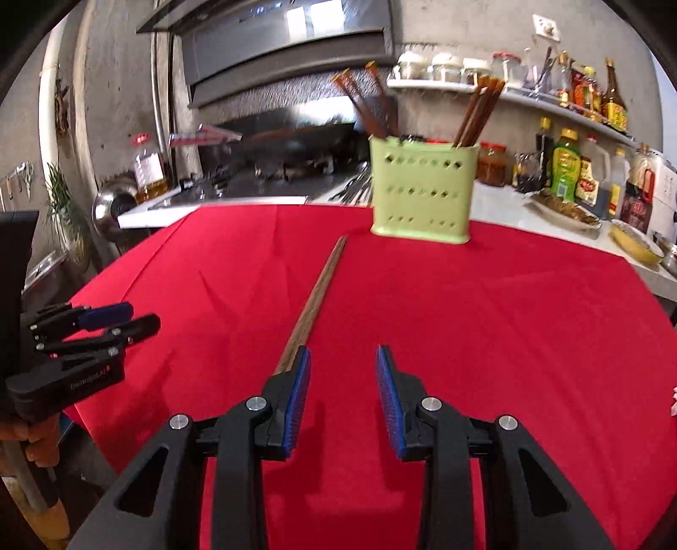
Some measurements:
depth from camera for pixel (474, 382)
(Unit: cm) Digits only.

16.1

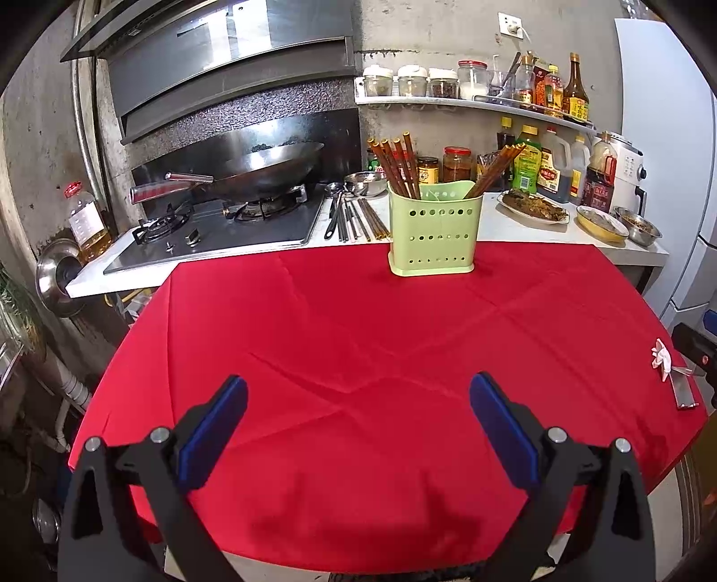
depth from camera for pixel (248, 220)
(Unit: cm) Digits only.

66.3

